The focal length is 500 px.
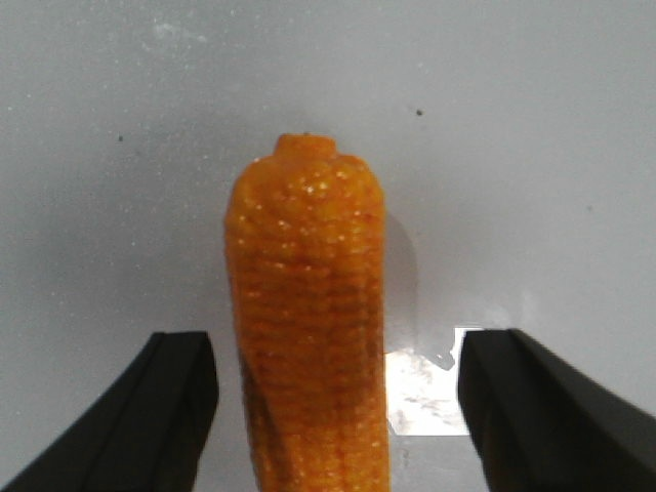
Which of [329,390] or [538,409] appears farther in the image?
[329,390]

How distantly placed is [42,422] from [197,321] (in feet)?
0.207

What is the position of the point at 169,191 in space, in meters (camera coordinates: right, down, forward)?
(-0.051, -0.014, 0.167)

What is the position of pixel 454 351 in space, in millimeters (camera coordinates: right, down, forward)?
(44, 39, 170)

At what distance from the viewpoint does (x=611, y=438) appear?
7.2cm

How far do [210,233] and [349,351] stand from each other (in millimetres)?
68

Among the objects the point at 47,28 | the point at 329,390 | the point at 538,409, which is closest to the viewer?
the point at 538,409

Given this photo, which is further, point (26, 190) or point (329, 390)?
point (26, 190)

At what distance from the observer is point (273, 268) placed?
12.2cm

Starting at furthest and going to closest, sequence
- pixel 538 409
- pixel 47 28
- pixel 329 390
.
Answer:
pixel 47 28 > pixel 329 390 > pixel 538 409

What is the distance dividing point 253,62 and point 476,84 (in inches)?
2.86

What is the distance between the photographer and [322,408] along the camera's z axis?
0.413ft

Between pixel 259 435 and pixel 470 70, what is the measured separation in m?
0.128

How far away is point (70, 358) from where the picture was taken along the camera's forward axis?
0.562ft

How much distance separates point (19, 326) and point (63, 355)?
0.68 inches

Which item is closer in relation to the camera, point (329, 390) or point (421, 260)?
point (329, 390)

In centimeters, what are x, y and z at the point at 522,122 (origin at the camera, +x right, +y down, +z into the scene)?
(6.4, -3.6, 16.6)

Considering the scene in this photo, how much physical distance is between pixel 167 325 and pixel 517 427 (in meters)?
0.122

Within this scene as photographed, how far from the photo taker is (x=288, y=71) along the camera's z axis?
0.165 meters

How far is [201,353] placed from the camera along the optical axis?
10.4 centimetres

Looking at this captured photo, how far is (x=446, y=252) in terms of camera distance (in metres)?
0.168

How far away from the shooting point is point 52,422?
0.173 metres

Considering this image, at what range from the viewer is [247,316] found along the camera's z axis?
0.125m
